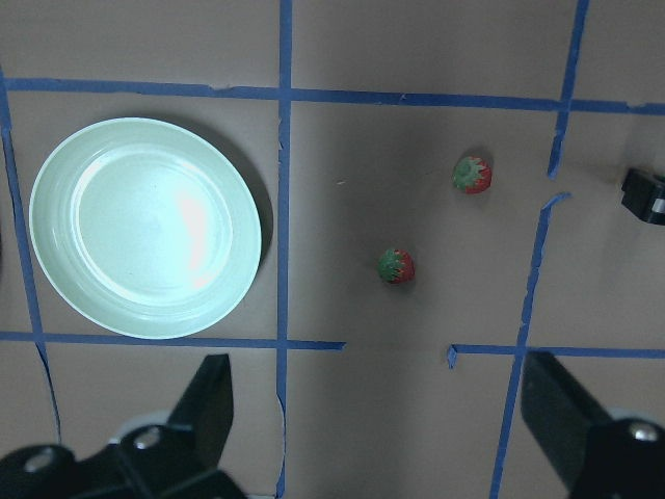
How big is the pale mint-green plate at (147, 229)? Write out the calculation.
Actual span ≈ 19.7 cm
Edge pixels: (38, 175), (252, 282)
Apparent span = √((252 - 38)² + (282 - 175)²) = 239 px
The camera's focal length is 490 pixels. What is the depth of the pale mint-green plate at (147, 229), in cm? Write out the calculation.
Depth = focal length × actual span / apparent span = 490 × 19.7 / 239 = 40.4 cm
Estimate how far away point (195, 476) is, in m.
0.081
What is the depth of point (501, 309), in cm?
47.3
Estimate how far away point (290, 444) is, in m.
0.518
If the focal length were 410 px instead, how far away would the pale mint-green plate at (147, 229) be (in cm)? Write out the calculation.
Depth = focal length × actual span / apparent span = 410 × 19.7 / 239 = 33.8 cm
